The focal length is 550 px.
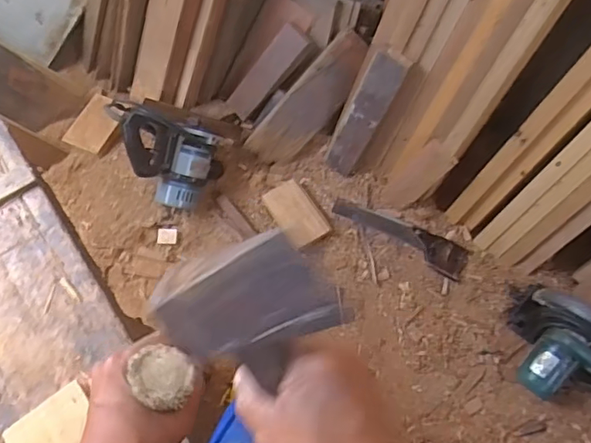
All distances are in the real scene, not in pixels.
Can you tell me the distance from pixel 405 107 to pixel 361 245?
34.9 cm

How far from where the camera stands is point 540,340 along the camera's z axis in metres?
1.151

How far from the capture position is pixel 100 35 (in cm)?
145.0

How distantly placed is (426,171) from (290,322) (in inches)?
40.28

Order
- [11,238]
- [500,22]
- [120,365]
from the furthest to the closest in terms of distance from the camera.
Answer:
1. [500,22]
2. [11,238]
3. [120,365]

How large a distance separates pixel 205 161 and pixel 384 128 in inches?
17.21

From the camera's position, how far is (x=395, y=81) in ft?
3.866

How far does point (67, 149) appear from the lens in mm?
1384

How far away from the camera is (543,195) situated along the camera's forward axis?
1158 mm

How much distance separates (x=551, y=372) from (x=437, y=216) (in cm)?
43.0

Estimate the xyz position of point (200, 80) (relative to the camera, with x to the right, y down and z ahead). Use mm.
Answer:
(-242, -359, 1386)

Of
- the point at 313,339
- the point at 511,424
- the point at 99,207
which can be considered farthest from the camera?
the point at 99,207

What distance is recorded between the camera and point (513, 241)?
1280mm

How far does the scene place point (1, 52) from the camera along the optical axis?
1231 mm

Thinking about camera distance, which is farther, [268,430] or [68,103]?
[68,103]

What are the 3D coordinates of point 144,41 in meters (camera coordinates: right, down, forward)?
(-0.381, -0.456, 1.374)

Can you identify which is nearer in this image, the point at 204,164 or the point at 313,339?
the point at 313,339

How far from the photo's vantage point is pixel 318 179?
1.426 metres

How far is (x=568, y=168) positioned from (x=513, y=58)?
251 mm

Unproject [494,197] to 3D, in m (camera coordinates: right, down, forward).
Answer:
(0.454, -0.054, 1.251)

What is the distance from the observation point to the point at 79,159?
136.4 cm

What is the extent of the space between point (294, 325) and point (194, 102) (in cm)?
118.2

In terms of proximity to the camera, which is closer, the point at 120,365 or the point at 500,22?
the point at 120,365
